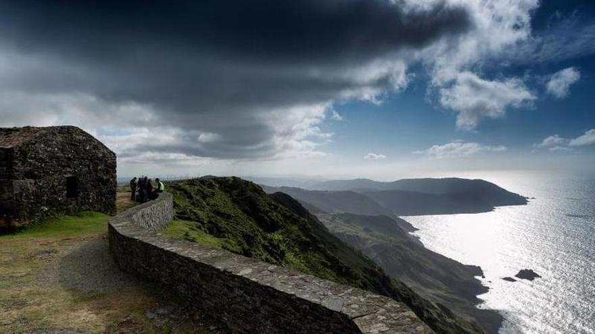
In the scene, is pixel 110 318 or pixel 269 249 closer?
pixel 110 318

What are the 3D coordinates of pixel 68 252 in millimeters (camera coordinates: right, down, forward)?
(-10525, 3949, 14297)

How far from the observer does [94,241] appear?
16141 millimetres

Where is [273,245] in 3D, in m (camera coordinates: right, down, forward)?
(-2.98, 9.83, 38.62)

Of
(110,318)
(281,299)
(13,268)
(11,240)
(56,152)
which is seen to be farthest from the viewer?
(56,152)

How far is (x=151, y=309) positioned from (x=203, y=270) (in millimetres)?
1928

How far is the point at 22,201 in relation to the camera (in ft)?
57.6

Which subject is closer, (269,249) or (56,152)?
(56,152)

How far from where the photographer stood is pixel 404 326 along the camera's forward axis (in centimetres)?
548

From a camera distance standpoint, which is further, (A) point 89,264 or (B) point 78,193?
(B) point 78,193

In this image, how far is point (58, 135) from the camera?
66.0 feet

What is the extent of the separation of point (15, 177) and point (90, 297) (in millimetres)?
12358

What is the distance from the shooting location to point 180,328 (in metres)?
7.82

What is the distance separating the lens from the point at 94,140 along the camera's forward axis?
2298 centimetres

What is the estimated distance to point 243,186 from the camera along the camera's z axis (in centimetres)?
5469

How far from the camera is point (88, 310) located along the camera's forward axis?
8.75 metres

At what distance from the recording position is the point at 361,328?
5.49 metres

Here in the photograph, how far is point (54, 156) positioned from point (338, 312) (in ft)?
70.4

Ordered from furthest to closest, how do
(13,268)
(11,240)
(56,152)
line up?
(56,152) → (11,240) → (13,268)

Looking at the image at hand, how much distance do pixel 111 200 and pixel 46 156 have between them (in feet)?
18.7

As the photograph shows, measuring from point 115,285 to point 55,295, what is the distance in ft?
5.27

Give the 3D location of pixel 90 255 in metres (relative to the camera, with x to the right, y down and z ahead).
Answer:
(-9.19, 3.93, 13.79)

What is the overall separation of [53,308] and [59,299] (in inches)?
25.9
